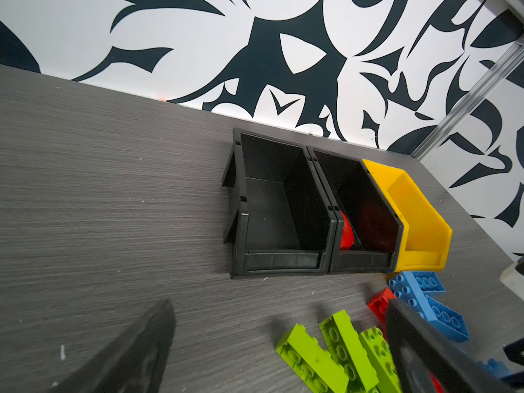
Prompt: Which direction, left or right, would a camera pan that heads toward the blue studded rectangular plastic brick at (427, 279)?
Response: Right

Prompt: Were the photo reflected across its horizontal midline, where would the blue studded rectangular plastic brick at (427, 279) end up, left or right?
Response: Right

